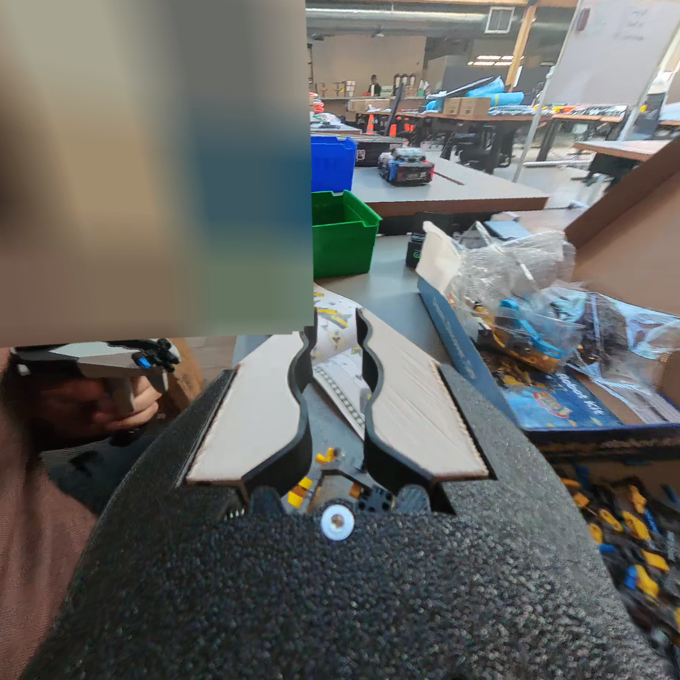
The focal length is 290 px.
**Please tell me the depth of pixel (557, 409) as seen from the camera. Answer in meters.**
About 0.304 meters

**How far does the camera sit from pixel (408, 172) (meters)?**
About 0.777 meters

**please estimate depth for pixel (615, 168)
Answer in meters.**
About 1.656 meters

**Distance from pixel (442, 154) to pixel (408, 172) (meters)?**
About 3.137 meters

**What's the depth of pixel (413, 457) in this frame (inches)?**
About 2.7 inches

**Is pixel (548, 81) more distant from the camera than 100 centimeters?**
Yes

